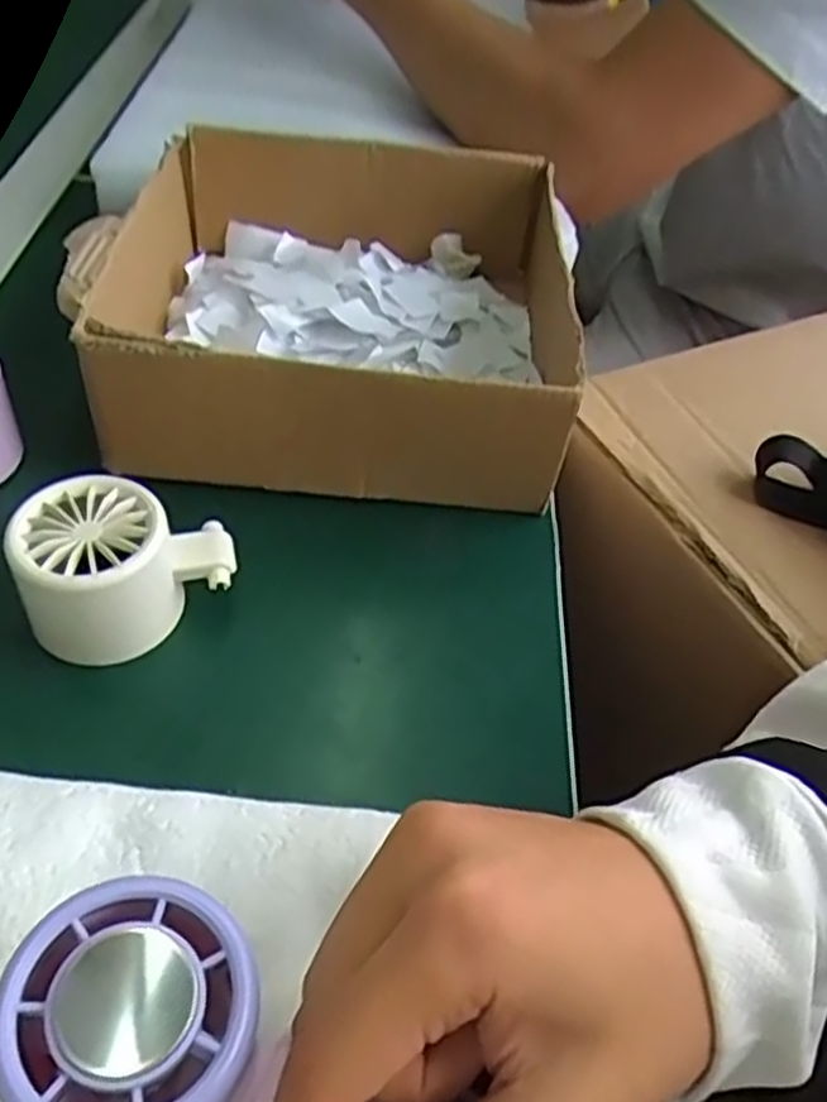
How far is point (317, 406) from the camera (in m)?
0.39
